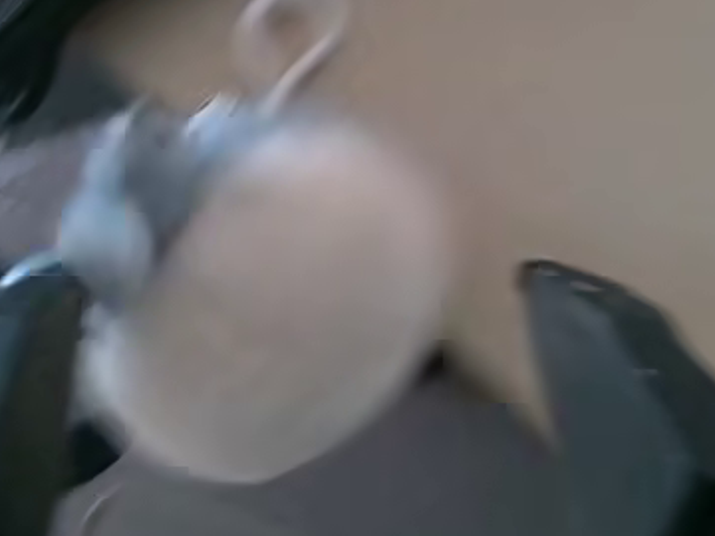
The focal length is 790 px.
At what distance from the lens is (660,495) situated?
8.8 centimetres

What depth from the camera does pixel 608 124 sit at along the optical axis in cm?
18.7

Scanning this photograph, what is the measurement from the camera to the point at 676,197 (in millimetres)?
181

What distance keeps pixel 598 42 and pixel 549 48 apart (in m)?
0.011

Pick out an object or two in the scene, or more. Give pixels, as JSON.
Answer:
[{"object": "white plush pendant", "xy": [273, 292]}]

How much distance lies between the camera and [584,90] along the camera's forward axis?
7.47 inches

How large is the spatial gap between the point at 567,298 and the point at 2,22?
0.614 ft

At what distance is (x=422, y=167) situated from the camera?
0.201 metres

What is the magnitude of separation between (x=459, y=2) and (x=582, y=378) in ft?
0.407

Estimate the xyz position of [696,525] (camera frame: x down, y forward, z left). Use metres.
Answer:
(0.026, 0.084, -0.033)

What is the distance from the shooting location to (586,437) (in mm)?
106

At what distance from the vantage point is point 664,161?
182mm

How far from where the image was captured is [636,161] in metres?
0.184

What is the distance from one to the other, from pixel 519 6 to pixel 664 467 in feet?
0.455

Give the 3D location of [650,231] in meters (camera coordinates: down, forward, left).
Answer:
(-0.008, 0.182, -0.063)
